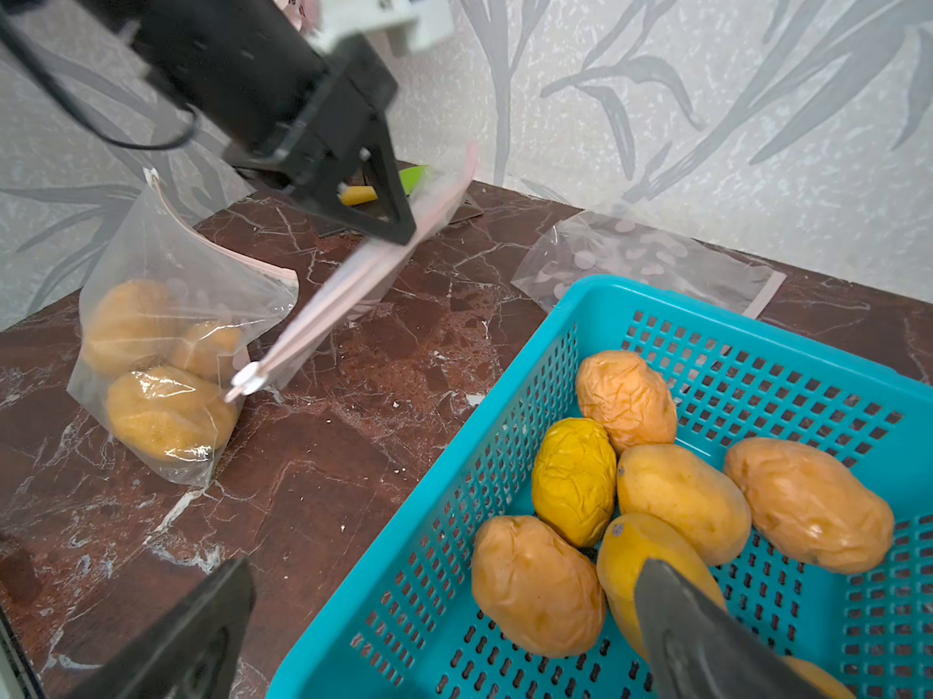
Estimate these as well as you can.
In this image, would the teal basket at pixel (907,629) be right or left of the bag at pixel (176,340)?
right
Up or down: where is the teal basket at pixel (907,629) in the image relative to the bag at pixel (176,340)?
down
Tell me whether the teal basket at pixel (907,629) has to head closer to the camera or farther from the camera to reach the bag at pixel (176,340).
farther
